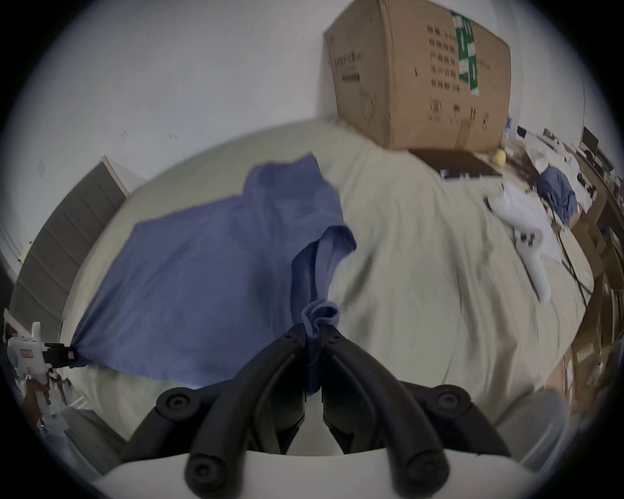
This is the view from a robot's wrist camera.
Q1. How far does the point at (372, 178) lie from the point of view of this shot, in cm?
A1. 33.6 centimeters, roughly.

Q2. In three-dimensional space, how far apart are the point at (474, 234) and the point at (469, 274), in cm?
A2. The distance is about 8.4 centimeters.

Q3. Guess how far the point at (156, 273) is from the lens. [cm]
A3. It's 25.7 centimeters away.

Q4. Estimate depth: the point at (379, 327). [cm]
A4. 16.9 centimeters or so.

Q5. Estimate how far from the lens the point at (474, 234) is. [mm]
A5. Estimated at 214 millimeters.

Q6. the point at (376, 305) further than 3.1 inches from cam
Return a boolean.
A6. true

